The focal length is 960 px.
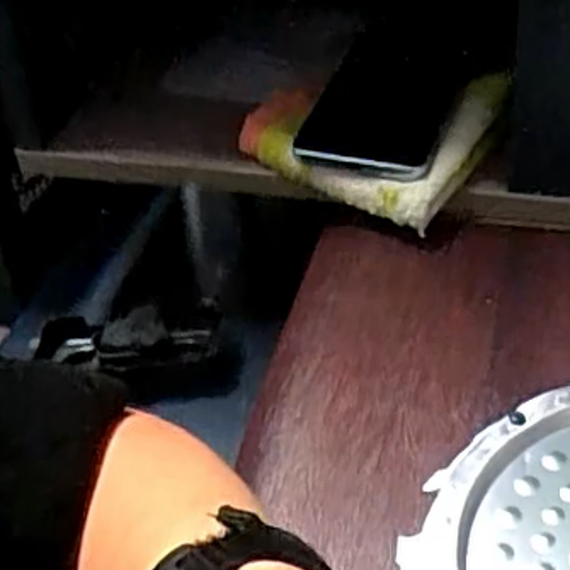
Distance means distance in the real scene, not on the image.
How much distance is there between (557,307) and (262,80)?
25.3 cm

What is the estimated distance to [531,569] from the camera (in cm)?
33.8

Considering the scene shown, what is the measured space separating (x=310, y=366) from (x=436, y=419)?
62mm

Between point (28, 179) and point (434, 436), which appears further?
point (28, 179)

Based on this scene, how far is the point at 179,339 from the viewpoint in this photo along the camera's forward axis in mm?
622

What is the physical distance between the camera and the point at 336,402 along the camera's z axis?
42.5cm

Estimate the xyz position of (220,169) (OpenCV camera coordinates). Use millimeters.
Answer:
(-36, -67, 575)

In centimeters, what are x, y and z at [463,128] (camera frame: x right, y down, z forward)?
(10.1, -8.8, 53.4)

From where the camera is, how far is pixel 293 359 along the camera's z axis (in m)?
0.442

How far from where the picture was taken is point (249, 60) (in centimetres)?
62.0

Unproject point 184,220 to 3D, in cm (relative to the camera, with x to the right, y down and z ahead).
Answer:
(-6.5, -4.3, 66.0)

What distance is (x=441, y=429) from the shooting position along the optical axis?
0.418 meters

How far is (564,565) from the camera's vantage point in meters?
0.338

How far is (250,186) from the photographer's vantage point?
0.567 meters

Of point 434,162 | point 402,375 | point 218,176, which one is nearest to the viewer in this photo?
point 402,375

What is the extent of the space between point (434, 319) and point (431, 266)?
4.1 centimetres

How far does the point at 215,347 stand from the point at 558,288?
9.11 inches

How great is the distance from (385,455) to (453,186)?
0.572 ft

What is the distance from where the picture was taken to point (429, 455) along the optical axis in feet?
1.335

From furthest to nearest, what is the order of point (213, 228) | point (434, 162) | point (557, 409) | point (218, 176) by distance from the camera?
point (213, 228)
point (218, 176)
point (434, 162)
point (557, 409)

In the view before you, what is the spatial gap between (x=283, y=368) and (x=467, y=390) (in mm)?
84

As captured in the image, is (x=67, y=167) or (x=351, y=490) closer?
(x=351, y=490)

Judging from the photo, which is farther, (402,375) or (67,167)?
(67,167)
